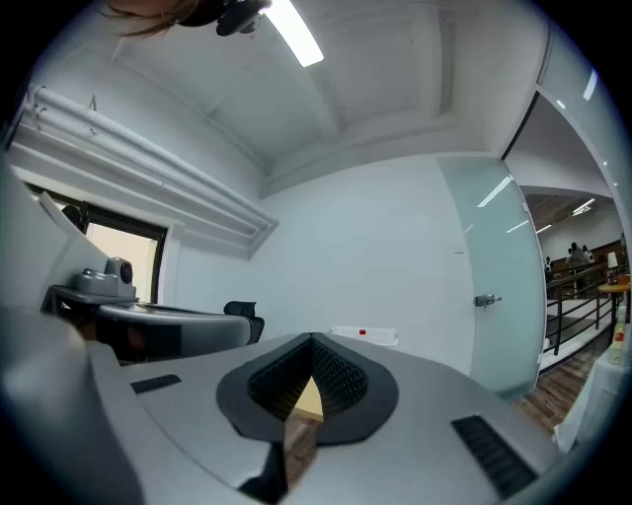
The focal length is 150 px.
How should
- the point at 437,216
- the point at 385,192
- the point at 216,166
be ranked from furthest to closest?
the point at 216,166 → the point at 385,192 → the point at 437,216

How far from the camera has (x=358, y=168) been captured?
1.542 m

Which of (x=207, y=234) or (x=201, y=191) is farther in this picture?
(x=207, y=234)

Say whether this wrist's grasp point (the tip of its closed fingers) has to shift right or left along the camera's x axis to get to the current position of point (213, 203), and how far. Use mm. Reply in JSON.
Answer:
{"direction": "left", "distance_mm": 1005}

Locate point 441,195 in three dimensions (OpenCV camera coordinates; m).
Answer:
(1.239, -0.596, 1.104)

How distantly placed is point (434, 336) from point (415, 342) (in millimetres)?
176

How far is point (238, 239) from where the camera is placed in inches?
74.57

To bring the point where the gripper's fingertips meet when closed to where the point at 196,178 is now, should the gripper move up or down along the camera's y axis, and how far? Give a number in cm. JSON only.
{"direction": "up", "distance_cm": 70.1}

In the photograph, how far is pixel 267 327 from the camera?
1.685 metres

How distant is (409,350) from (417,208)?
4.189ft

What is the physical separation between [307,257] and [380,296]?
830 millimetres

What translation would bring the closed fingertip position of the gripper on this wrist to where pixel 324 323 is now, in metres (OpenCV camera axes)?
(0.127, 0.586, 1.291)

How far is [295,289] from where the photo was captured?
1.608 metres

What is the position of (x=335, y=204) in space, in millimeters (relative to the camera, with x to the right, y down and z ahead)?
(255, -589, 1588)

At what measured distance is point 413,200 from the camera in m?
1.228

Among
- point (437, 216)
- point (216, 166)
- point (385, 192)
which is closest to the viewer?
point (437, 216)

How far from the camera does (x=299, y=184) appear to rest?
6.141 ft

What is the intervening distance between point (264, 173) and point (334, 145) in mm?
1254

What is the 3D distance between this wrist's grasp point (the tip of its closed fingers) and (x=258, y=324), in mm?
1345

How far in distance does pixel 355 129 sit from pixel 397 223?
168.7cm

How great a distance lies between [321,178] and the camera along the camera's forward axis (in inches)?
68.54

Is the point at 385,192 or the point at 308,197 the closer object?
the point at 385,192

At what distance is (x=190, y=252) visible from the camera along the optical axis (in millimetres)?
1301

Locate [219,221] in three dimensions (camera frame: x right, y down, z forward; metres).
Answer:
(-1.120, -0.445, 1.625)

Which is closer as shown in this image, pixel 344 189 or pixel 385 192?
pixel 385 192

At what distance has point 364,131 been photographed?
1.729 m

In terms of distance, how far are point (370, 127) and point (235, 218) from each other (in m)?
2.301
